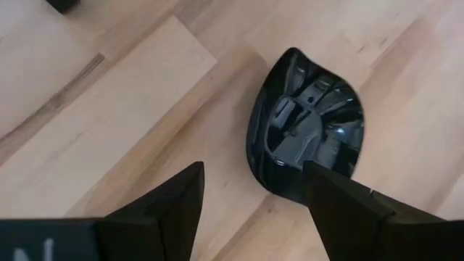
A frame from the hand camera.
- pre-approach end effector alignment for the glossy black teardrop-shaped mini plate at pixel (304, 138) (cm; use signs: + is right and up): (3.3, 0.3)
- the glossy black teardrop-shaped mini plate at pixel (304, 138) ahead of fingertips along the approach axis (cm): 3.8
